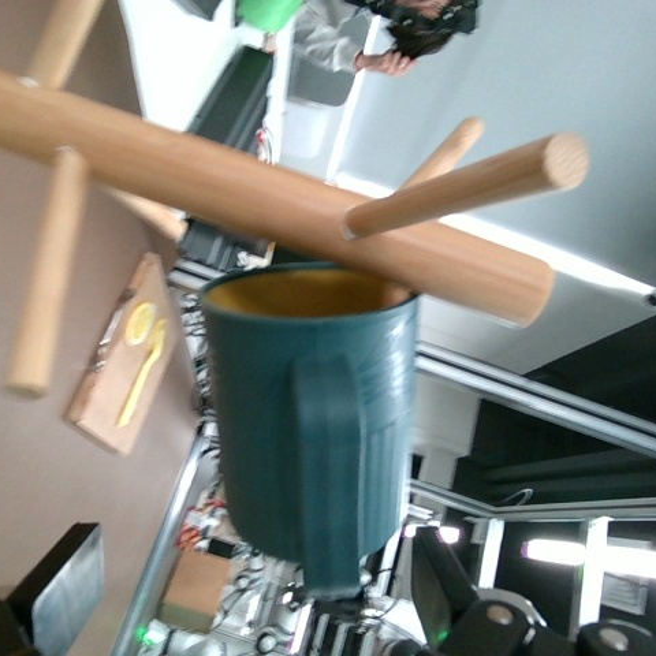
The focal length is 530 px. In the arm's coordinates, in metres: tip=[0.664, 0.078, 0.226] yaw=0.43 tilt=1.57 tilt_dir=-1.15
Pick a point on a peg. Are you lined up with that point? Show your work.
Peg: pixel (469, 186)
Where the gripper would land if lowered straight down: (260, 533)
Offset right in the picture ≈ 0.109 m
Offset up in the picture ≈ 0.040 m
Picture right, in the arm's axes = (cos(yaw), sin(yaw)) = (cos(0.43), sin(0.43)) = (0.909, 0.417)
Picture up, in the arm's axes = (-sin(yaw), cos(yaw)) = (-0.417, 0.909)
Move = offset right × picture right + offset up × picture up = 0.109 × (0.909, 0.417) + 0.040 × (-0.417, 0.909) = (0.082, 0.082) m
Goal = tip + move = (0.664, 0.078) + (0.082, 0.082) = (0.746, 0.160) m
Length of the move = √(0.082² + 0.082²) = 0.116 m
Lined up (within 0.02 m)? 0.116 ≥ 0.02, so no
